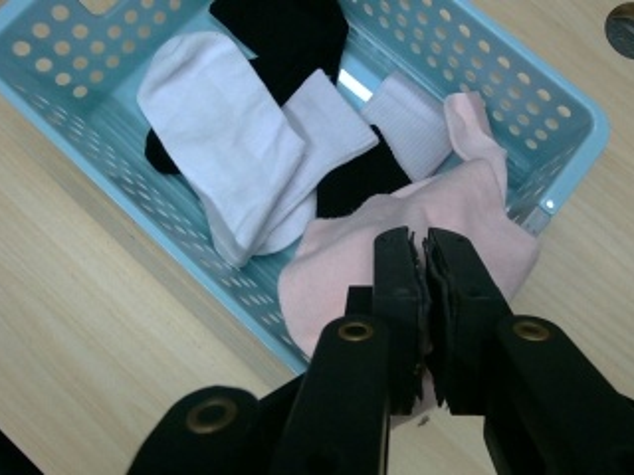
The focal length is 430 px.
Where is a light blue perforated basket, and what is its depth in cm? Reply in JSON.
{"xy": [60, 54], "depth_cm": 26.4}
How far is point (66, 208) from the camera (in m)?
0.300
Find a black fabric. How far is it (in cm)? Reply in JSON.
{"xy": [367, 177], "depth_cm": 28.4}
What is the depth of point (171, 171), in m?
0.300
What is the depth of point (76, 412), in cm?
28.1
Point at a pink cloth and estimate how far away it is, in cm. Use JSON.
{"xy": [454, 202], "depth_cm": 14.2}
